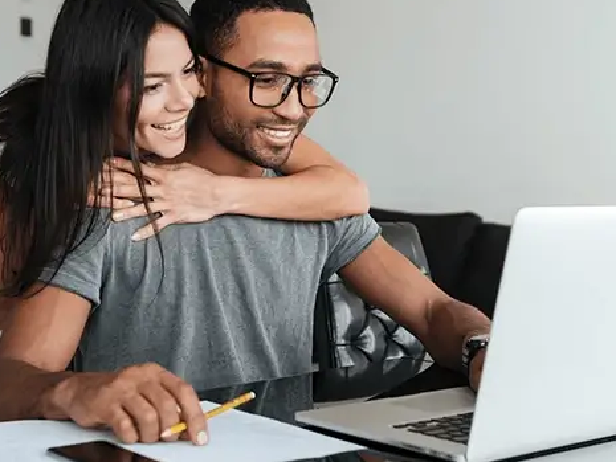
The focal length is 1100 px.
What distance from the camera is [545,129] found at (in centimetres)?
433

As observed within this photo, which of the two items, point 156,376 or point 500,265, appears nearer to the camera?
point 156,376

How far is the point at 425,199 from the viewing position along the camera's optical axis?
188 inches

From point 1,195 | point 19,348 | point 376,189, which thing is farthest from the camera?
point 376,189

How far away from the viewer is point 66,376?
1184 mm

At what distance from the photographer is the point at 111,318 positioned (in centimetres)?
161

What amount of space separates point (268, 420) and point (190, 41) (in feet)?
2.07

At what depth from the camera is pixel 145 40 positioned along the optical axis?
1495 millimetres

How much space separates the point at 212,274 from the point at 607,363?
28.7 inches

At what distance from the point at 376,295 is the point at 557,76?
266 centimetres

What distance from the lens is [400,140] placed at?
4.90 metres

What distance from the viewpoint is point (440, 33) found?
186 inches

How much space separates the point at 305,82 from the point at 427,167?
3.11 m

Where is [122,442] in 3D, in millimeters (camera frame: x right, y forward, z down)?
(-176, 1052, 201)

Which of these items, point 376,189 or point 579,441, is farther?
point 376,189

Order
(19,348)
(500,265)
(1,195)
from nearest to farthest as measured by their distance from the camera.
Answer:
1. (19,348)
2. (1,195)
3. (500,265)

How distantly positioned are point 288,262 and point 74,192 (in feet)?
1.48

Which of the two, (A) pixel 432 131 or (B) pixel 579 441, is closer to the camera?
(B) pixel 579 441

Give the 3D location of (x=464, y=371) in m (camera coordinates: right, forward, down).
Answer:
(0.22, 1.56, 0.20)

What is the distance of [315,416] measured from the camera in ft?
3.95

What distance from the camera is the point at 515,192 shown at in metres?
4.42

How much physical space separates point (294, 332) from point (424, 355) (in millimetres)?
426

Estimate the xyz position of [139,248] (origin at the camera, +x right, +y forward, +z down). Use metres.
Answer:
(-0.24, 1.58, 0.02)
